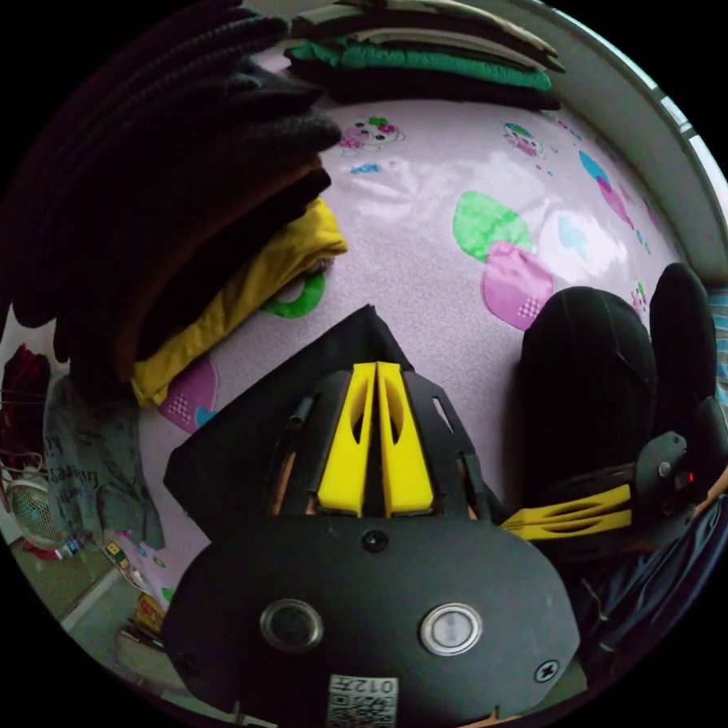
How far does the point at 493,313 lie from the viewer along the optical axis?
0.231 metres

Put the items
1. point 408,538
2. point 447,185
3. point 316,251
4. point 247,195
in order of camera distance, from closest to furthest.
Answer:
point 408,538 < point 247,195 < point 316,251 < point 447,185

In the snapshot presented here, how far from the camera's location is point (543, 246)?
9.04 inches

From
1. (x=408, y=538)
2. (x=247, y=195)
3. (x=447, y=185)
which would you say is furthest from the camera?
(x=447, y=185)

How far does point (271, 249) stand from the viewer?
6.59 inches

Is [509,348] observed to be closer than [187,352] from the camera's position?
No

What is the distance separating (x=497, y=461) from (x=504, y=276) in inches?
8.85

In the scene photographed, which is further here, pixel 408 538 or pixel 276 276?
pixel 276 276

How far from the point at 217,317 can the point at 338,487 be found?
203mm

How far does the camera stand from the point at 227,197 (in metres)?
0.097

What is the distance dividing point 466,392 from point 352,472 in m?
0.200

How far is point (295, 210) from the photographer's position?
0.152 m

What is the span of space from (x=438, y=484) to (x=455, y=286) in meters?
0.220

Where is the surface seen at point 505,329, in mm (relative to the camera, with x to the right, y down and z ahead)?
(164, -41, 232)

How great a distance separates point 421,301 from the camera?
22.9cm

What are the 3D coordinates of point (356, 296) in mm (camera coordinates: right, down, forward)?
(-8, -70, 228)

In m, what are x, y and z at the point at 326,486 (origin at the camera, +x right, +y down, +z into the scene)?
(-0.012, 0.038, 0.064)

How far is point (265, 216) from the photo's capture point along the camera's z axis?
0.449 ft

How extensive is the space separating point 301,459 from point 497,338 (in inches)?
9.61

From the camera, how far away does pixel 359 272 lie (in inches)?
8.95

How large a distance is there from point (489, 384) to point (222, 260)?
0.288 meters

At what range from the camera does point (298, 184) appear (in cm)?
12.2

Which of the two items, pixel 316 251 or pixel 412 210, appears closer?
pixel 316 251
